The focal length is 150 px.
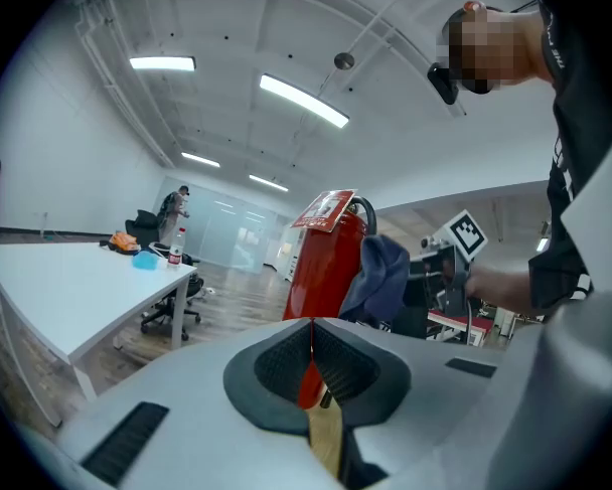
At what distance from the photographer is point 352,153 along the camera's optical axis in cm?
330.2

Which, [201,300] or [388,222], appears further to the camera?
[388,222]

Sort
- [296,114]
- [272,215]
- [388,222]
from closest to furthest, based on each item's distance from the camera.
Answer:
1. [296,114]
2. [388,222]
3. [272,215]

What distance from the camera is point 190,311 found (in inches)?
55.28

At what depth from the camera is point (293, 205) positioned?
19.297ft

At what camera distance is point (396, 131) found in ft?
7.291

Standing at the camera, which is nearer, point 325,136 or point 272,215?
point 325,136

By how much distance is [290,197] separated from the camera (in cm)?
580.9

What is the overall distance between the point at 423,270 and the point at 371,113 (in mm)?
3195

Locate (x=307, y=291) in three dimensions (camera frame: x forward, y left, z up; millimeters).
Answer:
(264, -2, -83)

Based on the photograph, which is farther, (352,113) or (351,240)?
(352,113)

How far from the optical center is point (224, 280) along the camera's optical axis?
3379mm

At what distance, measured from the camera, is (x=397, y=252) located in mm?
187

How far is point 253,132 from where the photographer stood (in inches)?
134.15

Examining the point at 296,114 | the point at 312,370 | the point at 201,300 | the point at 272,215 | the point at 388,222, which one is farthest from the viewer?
the point at 272,215

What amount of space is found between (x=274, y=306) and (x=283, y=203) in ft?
13.498

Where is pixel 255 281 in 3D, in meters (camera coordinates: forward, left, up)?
(4.179, 1.451, -1.035)

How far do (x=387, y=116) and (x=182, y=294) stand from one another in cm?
359.3

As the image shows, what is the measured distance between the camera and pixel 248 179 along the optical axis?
5.183 metres

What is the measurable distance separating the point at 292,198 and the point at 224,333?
520.7 centimetres

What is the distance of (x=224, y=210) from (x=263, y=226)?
1473mm

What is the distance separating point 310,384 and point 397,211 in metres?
2.750

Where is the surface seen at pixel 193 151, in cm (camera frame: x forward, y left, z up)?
(403.7, 383.9, 317.1)
